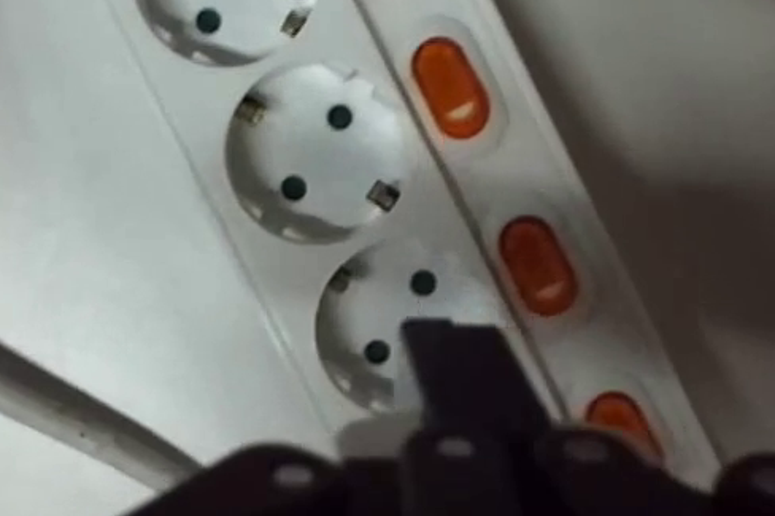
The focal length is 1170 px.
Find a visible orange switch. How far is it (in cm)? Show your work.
Location: (450, 84)
Edge pixels: (427, 41), (476, 135)
Apparent size = sqrt((476 - 427)^2 + (135 - 41)^2) = 106 px
Physical size ≈ 2.2 cm
Depth = focal length * physical size / apparent size = 1170 * 2.2 / 106 = 24.3 cm
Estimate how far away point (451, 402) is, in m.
0.142
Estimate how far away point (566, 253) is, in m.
0.248
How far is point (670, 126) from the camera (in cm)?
27.5
